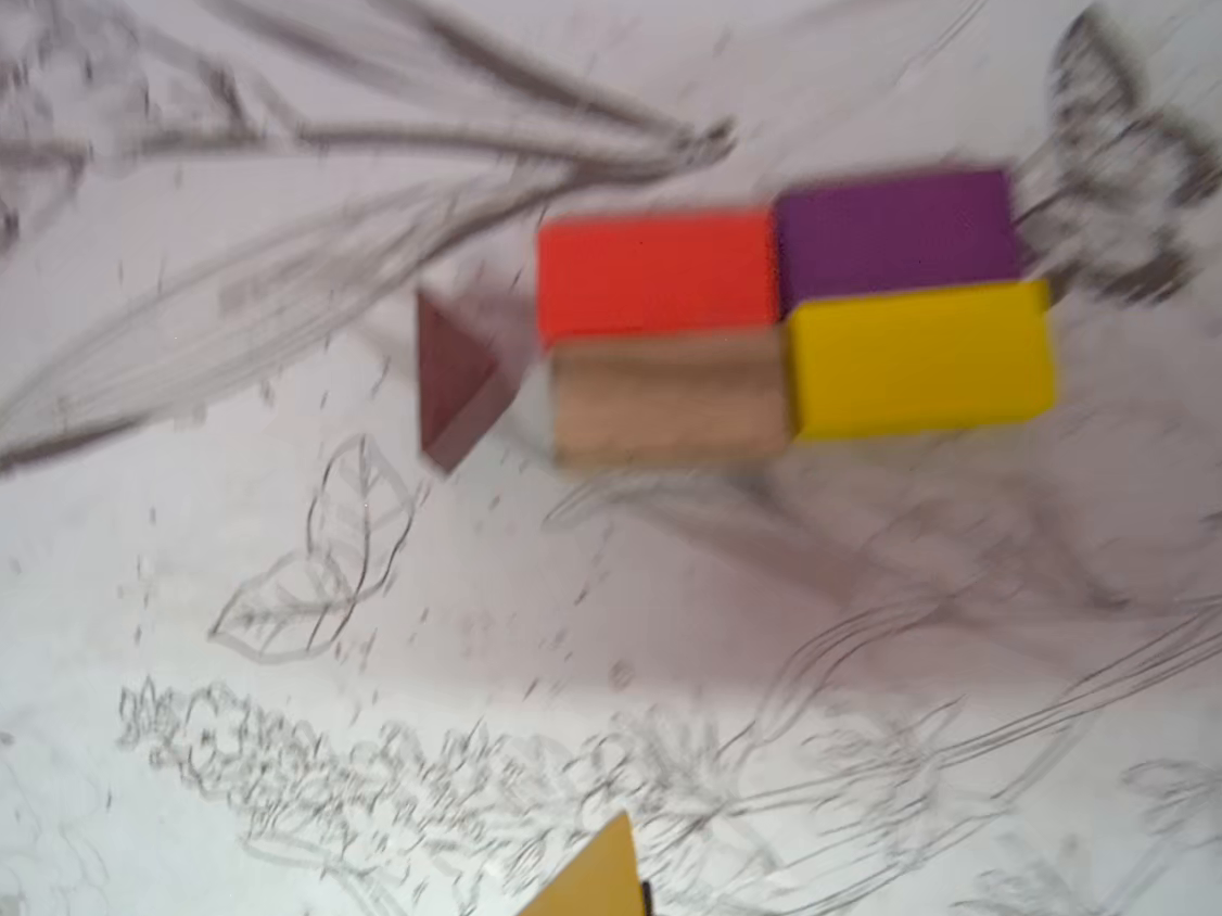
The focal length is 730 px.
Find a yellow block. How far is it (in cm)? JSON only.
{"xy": [938, 357], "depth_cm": 18.2}
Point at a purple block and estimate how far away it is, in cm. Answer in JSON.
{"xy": [894, 230], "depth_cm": 18.6}
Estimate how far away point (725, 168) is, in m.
0.21
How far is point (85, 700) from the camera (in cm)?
20.5
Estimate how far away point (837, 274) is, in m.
0.19
